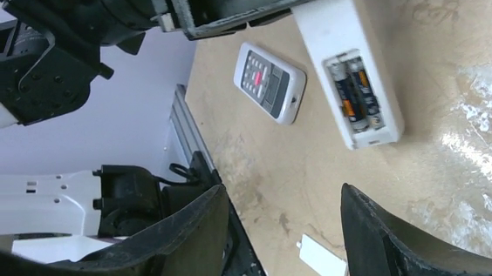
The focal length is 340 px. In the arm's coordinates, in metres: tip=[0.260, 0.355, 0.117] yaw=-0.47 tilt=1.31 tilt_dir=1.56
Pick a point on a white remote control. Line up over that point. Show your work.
White remote control: pixel (274, 84)
Where the gripper would land: (433, 196)
Error right in the picture: about -0.148 m
Error up in the picture: about 0.113 m
Picture right, in the arm's axes = (cos(yaw), sin(yaw)) = (cos(-0.47), sin(-0.47)) = (0.892, -0.453)
Picture up, in the arm's axes = (-sin(yaw), cos(yaw)) = (0.453, 0.892)
Move = error right * picture right + error up * picture up = -0.148 * (0.892, -0.453) + 0.113 * (0.453, 0.892) = (-0.081, 0.168) m
Goal = tip + move = (0.260, 0.355) + (-0.081, 0.168) = (0.179, 0.523) m
Length of the move = sqrt((-0.081)^2 + 0.168^2) = 0.187 m
Lined up before moving (within 0.02 m)? 0.187 >= 0.02, so no
